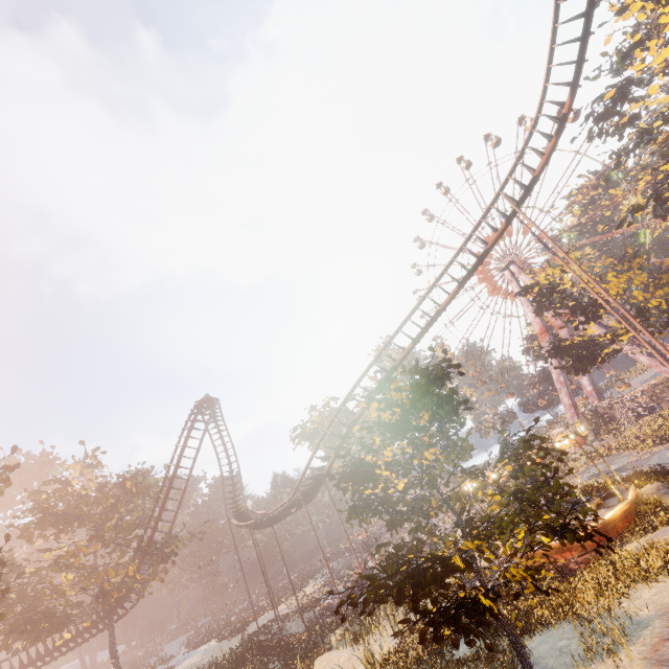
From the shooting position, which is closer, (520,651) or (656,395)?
(520,651)

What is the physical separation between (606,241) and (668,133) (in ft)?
132

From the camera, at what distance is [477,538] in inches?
249

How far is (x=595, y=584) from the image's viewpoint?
10836 millimetres

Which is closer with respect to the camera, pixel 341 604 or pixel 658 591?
pixel 341 604

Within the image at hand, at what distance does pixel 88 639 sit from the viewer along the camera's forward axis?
99.7 ft

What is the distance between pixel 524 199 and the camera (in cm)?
1894

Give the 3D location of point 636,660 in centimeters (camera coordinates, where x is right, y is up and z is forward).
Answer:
(669, -722, 742)

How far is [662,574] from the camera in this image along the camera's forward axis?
31.8 feet

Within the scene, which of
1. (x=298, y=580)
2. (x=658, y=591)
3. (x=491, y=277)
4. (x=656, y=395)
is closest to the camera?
(x=658, y=591)

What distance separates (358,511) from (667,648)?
7331 mm

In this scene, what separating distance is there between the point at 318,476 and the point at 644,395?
43.8 m

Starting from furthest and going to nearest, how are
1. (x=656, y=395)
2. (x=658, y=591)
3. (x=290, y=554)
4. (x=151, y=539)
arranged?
1. (x=290, y=554)
2. (x=656, y=395)
3. (x=151, y=539)
4. (x=658, y=591)

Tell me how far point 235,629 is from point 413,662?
37.5m

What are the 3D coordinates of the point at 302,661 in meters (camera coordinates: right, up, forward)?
(-2.23, -22.87, 23.42)

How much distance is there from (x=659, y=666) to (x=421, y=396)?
7563 millimetres

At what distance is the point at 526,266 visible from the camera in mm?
53906

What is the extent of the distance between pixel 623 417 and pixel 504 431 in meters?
49.7

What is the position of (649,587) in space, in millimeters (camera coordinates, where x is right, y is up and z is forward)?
(8966, -7211, 9516)

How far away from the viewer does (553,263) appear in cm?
3706

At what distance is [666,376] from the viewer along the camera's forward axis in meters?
39.8

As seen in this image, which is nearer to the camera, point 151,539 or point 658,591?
point 658,591

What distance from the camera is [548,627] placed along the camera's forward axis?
33.4 ft
